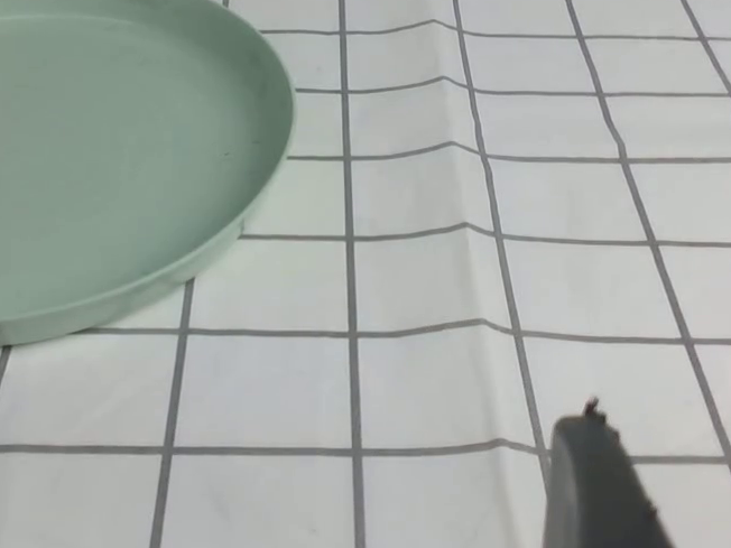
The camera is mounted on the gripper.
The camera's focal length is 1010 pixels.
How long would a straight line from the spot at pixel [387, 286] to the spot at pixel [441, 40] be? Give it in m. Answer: Roughly 0.136 metres
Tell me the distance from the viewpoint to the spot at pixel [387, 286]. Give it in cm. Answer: Roughly 29.4 centimetres
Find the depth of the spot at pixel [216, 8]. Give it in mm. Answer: Roughly 366 millimetres
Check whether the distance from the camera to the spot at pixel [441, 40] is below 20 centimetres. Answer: No
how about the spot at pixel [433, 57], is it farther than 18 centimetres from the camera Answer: Yes
